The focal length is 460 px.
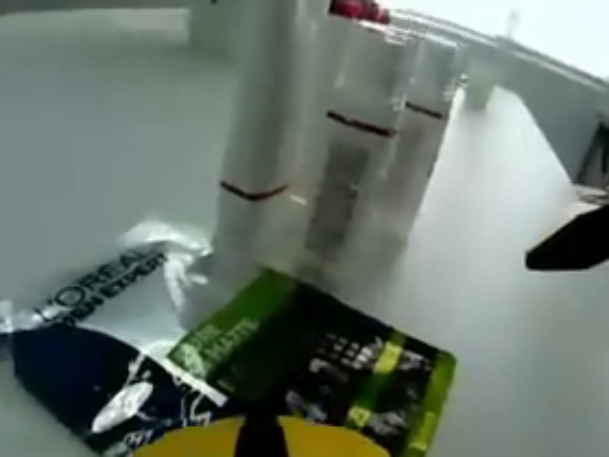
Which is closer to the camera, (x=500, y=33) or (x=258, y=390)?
(x=258, y=390)

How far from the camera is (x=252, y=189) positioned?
8.39 inches

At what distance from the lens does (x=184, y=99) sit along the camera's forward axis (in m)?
0.449

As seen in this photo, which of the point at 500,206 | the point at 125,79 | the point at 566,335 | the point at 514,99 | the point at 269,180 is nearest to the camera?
the point at 269,180

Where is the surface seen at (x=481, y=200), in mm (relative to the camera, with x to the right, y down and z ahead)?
(158, -24, 392)

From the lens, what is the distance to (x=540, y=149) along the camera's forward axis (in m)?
0.670

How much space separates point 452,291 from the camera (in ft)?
0.825

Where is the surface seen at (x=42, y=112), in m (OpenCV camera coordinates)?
(-0.222, -0.098, 0.340)

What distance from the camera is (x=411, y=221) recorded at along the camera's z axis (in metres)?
0.282

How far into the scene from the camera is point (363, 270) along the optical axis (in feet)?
0.812

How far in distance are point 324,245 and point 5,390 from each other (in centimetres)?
14.5

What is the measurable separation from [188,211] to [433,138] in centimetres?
14.3

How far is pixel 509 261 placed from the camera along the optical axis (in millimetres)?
300

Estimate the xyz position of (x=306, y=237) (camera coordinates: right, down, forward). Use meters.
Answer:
(0.001, 0.004, 0.210)

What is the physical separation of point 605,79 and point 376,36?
6.818 feet

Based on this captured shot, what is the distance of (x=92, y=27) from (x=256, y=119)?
0.777 meters

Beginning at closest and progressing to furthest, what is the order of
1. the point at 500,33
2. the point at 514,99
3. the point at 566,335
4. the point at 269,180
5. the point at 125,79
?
the point at 269,180 → the point at 566,335 → the point at 125,79 → the point at 514,99 → the point at 500,33

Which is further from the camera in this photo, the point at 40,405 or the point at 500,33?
the point at 500,33

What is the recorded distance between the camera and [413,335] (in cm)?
20.8

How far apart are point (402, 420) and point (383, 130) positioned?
11.1cm

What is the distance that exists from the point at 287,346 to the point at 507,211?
0.289m

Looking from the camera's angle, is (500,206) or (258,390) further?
(500,206)

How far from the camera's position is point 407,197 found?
26.4 cm
